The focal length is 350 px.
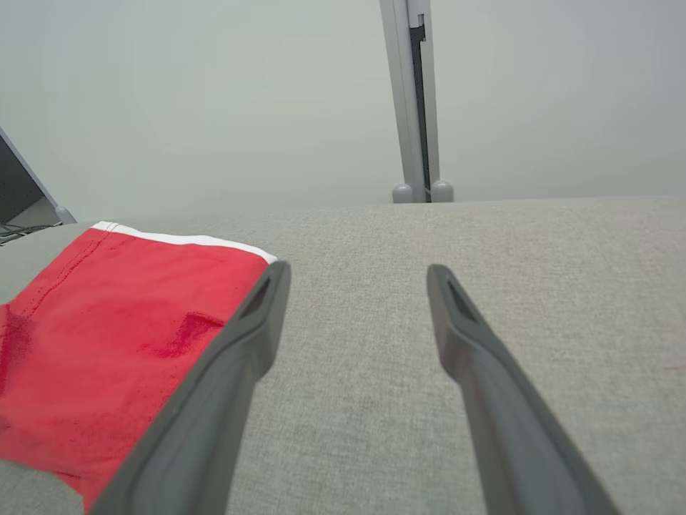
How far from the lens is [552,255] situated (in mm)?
245

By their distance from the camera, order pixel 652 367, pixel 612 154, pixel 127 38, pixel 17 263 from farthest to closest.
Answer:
pixel 127 38 → pixel 612 154 → pixel 17 263 → pixel 652 367

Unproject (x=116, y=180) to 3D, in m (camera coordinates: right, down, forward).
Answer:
(-0.533, -0.182, 0.843)

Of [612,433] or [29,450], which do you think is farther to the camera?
[29,450]

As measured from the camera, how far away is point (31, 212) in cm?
168.3

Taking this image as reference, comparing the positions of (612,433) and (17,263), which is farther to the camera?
(17,263)

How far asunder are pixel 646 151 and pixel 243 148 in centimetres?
68.8

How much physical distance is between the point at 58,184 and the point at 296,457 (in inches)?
41.42

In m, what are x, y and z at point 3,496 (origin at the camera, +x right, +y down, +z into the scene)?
(-0.183, 0.129, 0.188)

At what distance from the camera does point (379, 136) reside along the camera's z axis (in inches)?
24.00

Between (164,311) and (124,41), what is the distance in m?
0.653

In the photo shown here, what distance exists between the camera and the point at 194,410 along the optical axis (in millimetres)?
63

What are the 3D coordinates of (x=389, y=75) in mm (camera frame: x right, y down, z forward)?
(73, -288, 546)

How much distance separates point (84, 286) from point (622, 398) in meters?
0.315

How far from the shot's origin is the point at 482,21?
1.536 ft

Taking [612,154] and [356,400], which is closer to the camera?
[356,400]

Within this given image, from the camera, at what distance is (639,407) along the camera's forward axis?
152mm

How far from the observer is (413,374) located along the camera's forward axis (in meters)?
0.191

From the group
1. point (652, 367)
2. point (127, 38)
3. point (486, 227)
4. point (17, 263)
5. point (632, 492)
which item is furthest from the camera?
point (127, 38)

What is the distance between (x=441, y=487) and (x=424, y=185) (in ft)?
1.894

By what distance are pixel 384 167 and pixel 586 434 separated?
551mm

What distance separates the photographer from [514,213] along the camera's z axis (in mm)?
309

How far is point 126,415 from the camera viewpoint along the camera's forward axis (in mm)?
171
